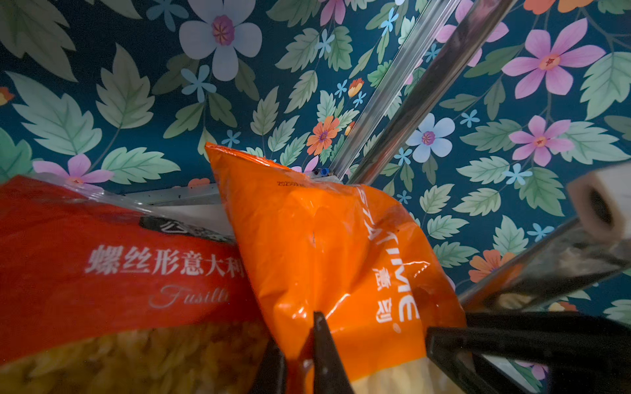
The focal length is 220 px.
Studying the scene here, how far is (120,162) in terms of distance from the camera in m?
0.246

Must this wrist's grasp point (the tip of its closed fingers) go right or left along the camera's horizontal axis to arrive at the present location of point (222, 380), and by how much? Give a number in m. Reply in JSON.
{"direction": "left", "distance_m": 0.032}

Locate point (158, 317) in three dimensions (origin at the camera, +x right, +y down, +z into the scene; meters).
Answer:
(-0.057, 0.044, 0.086)

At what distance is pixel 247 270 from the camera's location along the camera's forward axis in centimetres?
9.1

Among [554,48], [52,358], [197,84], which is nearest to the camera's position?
[52,358]

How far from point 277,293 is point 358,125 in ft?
1.597

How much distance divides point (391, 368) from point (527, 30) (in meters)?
0.495

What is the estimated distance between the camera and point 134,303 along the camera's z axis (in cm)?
8.4

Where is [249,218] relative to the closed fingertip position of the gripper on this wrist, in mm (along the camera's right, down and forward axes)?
(-25, -42, 3)

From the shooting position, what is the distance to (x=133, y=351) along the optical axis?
0.078m

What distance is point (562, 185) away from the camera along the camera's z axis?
347mm

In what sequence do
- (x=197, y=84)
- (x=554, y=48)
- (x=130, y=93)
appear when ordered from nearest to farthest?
(x=130, y=93)
(x=197, y=84)
(x=554, y=48)

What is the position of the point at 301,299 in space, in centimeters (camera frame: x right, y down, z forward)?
(-0.2, 3.6, 8.3)

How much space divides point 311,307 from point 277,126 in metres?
0.315

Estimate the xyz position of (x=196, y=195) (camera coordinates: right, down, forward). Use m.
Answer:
(-0.154, -0.004, 0.312)

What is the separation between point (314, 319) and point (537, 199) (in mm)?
482

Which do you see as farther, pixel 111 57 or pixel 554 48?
pixel 554 48

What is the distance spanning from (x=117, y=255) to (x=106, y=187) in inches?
8.78

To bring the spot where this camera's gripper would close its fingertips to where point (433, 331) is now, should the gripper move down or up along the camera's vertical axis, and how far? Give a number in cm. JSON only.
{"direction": "down", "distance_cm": 1.9}

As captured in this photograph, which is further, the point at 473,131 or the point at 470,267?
the point at 470,267

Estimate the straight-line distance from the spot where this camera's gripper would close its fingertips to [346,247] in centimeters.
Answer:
4.2

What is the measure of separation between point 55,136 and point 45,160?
0.087 feet

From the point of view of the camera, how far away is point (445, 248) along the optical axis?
47.4cm

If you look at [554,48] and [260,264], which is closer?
[260,264]

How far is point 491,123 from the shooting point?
38.3cm

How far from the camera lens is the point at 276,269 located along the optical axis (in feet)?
0.283

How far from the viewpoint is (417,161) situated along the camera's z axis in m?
0.479
